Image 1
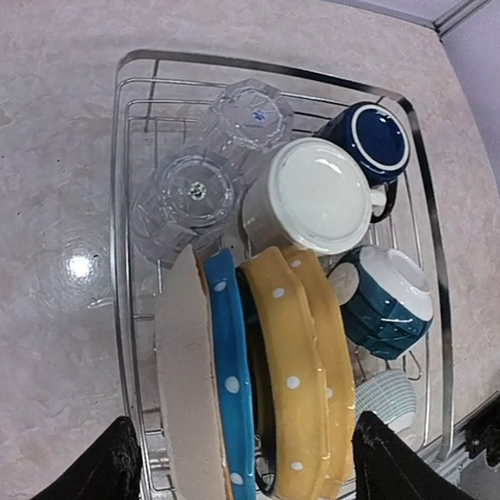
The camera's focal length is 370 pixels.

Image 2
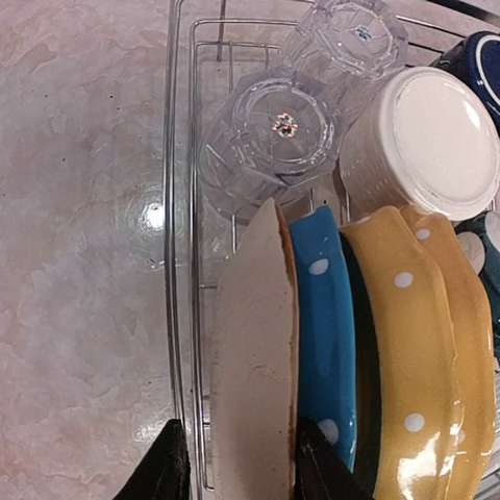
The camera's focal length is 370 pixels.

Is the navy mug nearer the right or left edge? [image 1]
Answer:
Right
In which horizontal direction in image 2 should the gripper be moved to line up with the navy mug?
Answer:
Right
